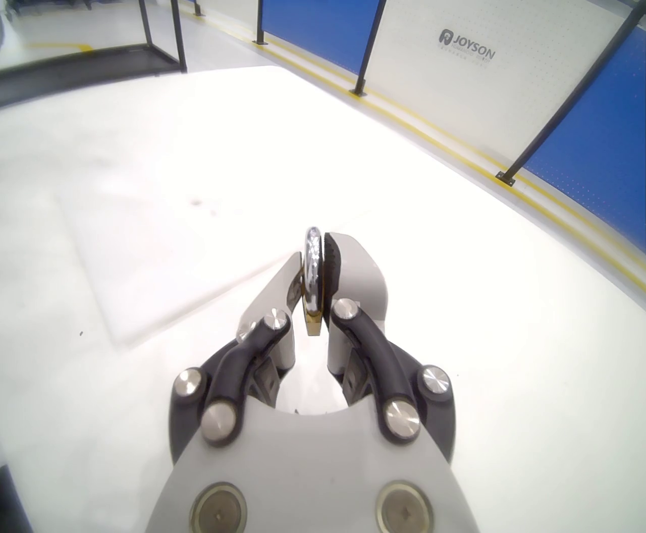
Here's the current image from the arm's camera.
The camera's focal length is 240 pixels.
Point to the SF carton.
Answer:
No SF carton in this image
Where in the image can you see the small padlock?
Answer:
313,275
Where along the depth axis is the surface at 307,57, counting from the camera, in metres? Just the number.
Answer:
2.393
